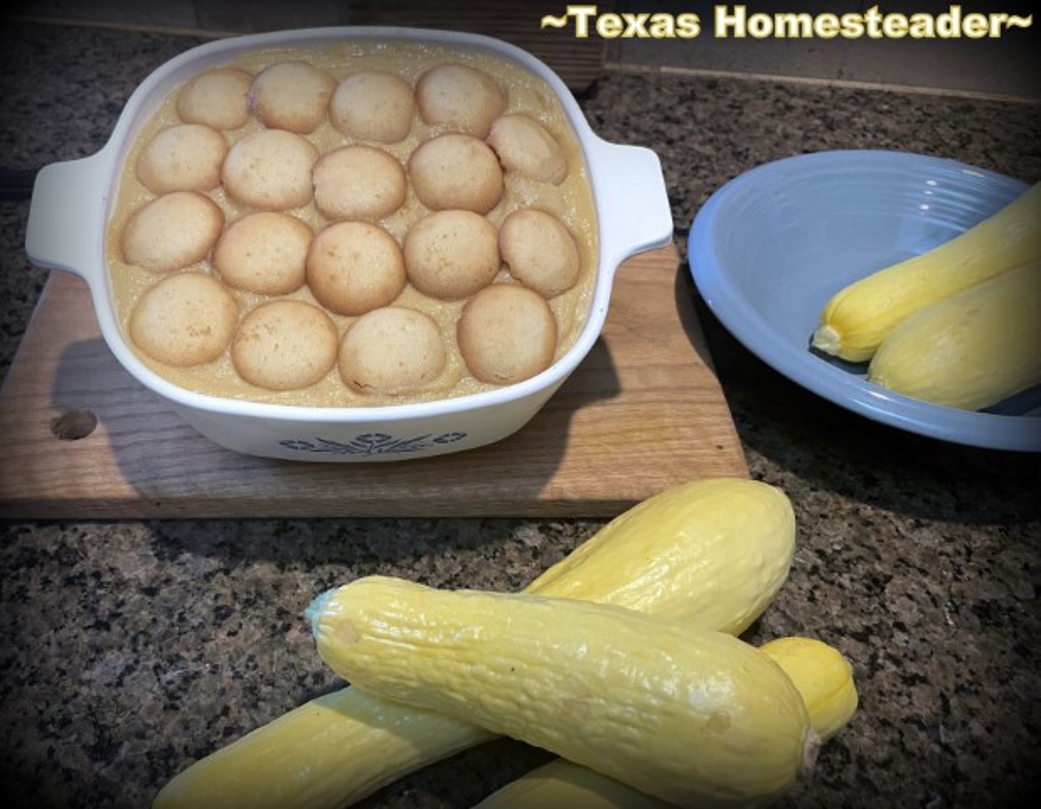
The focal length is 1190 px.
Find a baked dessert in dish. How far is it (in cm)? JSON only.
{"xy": [354, 226], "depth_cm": 49.1}
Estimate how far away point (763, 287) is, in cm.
59.1
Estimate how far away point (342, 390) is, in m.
0.47
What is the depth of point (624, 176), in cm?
50.4
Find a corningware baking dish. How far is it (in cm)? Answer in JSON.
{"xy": [344, 427], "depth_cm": 44.5}
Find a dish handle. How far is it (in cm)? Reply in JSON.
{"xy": [69, 216], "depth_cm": 46.4}
